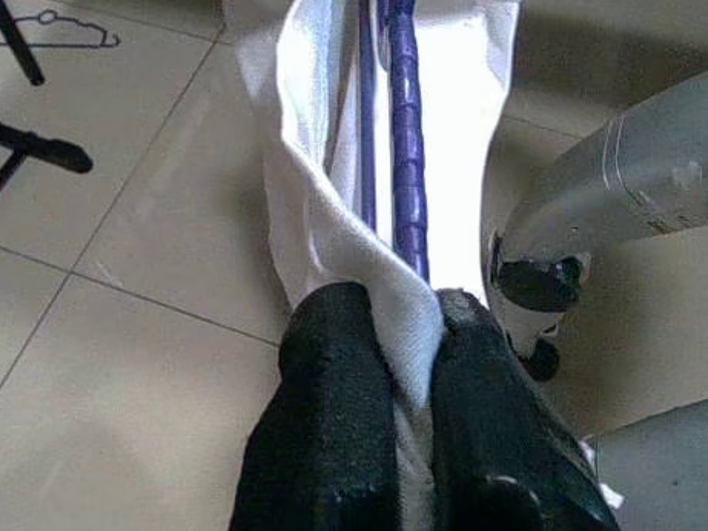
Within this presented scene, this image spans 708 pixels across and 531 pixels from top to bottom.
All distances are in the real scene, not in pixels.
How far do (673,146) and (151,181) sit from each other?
2.852 feet

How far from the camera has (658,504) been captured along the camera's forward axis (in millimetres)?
344

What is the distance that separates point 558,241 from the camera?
0.57 m

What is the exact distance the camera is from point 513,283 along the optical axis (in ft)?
2.11

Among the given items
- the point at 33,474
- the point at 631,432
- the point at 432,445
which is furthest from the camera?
the point at 33,474

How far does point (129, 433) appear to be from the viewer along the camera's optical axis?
0.89 metres

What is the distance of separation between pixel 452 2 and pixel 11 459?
945mm

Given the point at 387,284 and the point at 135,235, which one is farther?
the point at 135,235

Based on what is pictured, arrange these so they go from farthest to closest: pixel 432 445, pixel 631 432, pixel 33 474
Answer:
pixel 33 474 > pixel 631 432 > pixel 432 445

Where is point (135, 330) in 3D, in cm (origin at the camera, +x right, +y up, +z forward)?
(-33.7, -10.1, 95.3)

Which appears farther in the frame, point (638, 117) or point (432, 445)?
point (638, 117)

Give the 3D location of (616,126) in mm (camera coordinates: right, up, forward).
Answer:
(204, 108, 483)

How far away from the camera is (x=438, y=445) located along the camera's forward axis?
0.06 m

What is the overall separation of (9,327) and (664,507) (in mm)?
928

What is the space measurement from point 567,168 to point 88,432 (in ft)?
2.45

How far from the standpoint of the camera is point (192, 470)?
0.88m

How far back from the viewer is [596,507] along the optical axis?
0.07 m

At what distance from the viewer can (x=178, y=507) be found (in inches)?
33.89

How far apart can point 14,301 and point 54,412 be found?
19.6cm

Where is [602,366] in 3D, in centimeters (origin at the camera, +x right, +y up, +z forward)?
(37.8, -15.3, 94.8)

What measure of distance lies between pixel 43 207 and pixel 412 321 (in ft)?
3.63

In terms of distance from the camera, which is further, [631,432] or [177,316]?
[177,316]

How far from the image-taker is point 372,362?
0.224ft
